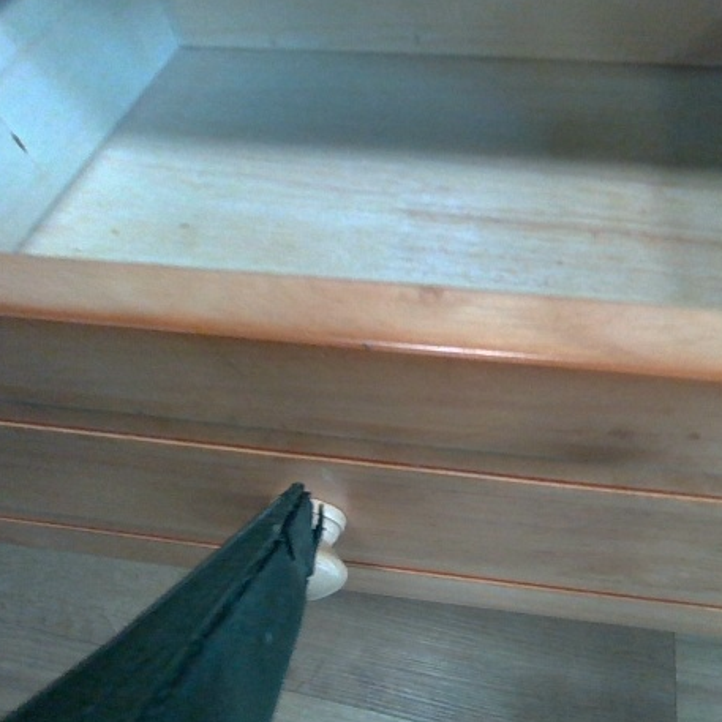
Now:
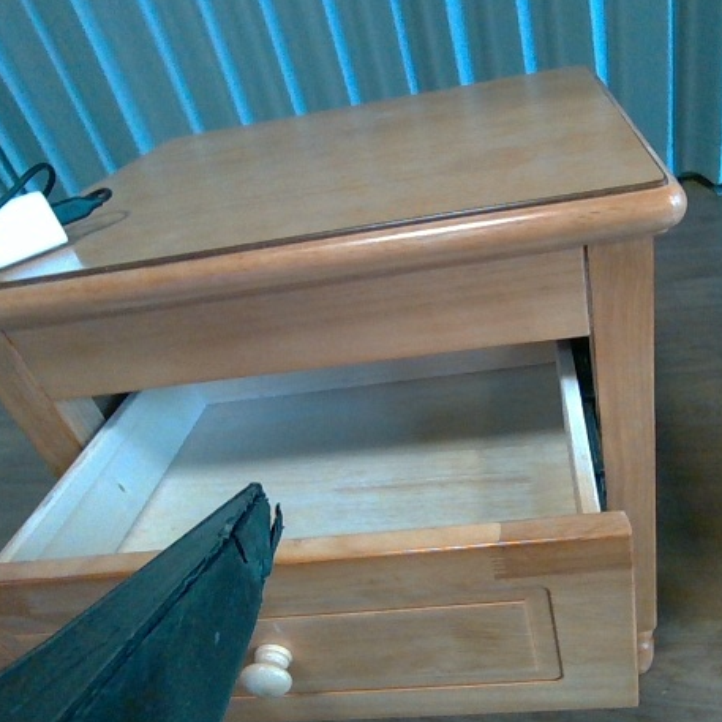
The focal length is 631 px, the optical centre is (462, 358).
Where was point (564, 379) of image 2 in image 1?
out of view
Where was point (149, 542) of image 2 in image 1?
[73, 247]
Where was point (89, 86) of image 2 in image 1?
out of view
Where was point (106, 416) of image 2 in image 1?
out of view
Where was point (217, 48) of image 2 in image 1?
out of view
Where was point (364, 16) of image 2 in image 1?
out of view
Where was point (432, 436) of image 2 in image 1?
[568, 151]
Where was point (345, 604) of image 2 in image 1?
[520, 462]
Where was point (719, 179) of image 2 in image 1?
out of view
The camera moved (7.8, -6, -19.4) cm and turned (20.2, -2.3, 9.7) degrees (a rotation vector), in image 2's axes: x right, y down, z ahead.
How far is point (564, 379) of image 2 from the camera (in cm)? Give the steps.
Same point in image 1: out of view, so can't triangulate
Depth by eye ≈ 41.7 cm
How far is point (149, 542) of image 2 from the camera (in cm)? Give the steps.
Same point in image 1: (73, 247)
Lens distortion: small
Without the rotation = (73, 247) rotated by (-20.2, 2.3, -9.7) degrees = (106, 536)
Disparity in x = 106 - 149 = -43 px
Pixels from centre = 106 - 462 = -356 px
Depth = (focal length · move right - pixels from centre · move ahead) / disparity = (631 · 7.8 - (-356) · (-19.4)) / (-43) = (4921.8 - 6906.4) / (-43) = -1984.6 / (-43) = 46.2 cm
